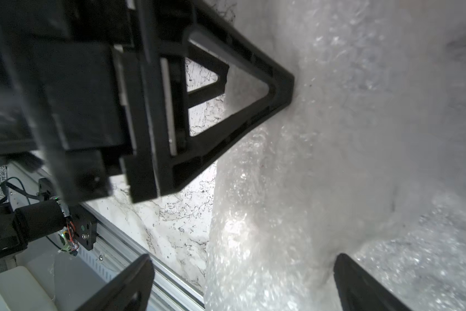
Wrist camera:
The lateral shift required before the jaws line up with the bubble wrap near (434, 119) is 140 mm to the right.
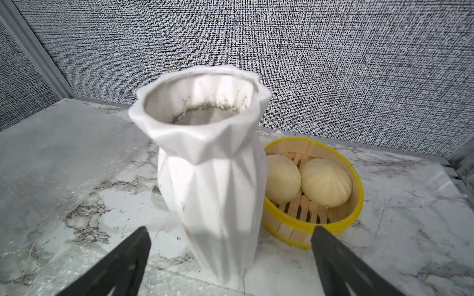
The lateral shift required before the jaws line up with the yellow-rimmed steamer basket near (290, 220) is 76 mm to the right.
